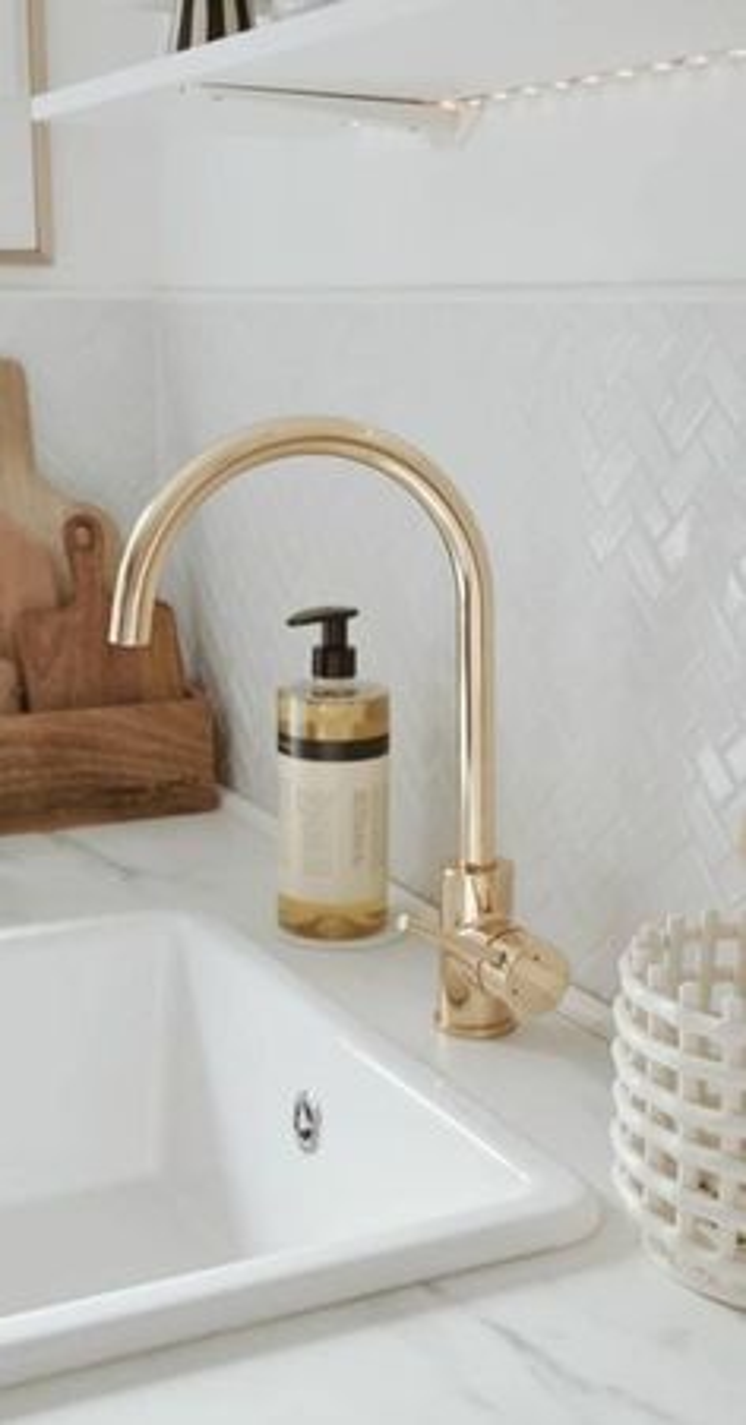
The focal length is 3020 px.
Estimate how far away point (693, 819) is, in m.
1.69
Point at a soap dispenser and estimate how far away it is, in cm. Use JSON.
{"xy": [333, 791], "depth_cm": 186.9}
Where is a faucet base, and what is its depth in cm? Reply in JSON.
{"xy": [453, 984], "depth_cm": 172.4}
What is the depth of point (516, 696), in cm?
184.5
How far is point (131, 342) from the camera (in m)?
2.35
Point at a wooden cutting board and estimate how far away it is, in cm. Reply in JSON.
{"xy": [83, 642], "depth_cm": 223.0}
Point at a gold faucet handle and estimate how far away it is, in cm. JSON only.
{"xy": [501, 962], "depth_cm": 167.8}
